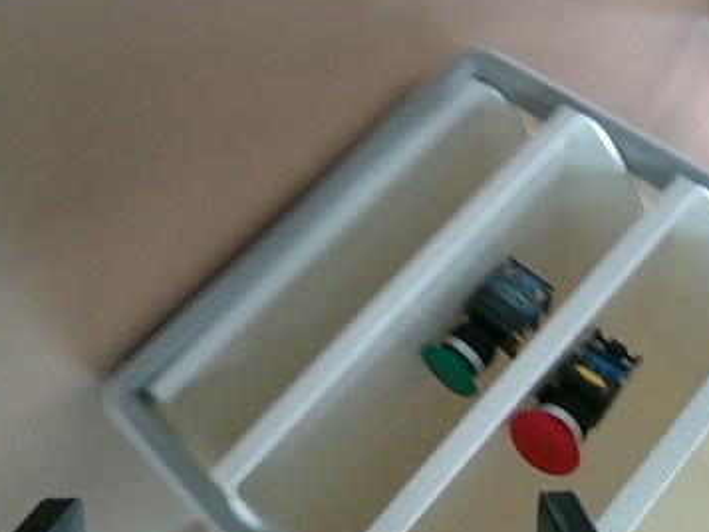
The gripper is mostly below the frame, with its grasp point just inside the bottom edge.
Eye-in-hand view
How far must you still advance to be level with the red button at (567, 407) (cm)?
20.6
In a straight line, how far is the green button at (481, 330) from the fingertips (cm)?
25.8
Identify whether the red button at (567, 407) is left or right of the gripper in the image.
right
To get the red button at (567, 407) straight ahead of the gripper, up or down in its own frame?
down
